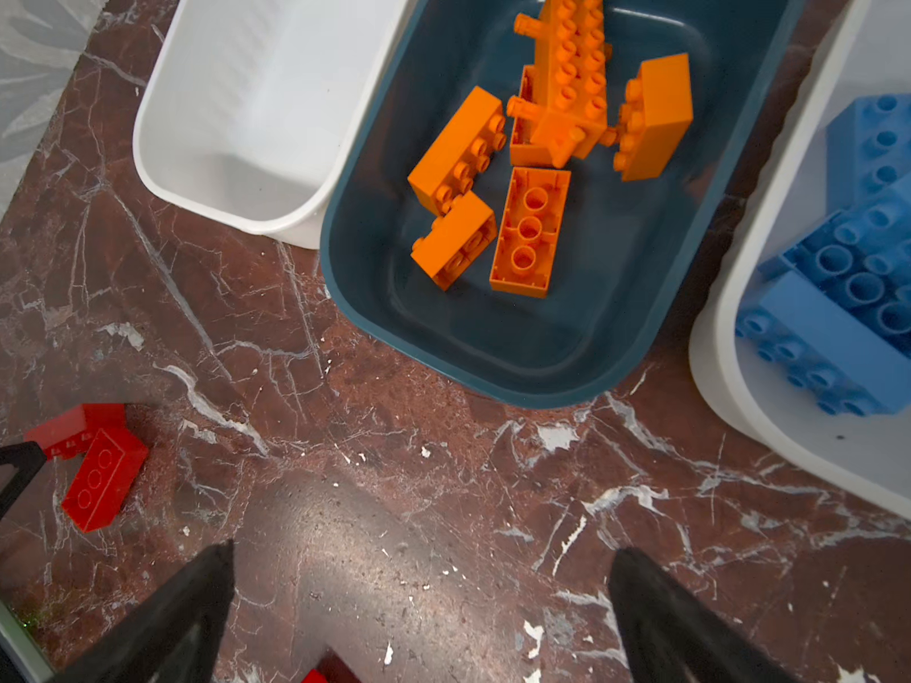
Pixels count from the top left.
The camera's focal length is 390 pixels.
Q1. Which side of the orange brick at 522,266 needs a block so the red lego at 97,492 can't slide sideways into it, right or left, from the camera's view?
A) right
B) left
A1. B

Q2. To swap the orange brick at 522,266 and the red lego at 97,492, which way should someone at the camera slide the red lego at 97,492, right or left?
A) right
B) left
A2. A

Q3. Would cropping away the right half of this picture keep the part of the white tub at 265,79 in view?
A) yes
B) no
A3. A

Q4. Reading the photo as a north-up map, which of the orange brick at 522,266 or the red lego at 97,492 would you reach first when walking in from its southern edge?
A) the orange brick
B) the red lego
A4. B

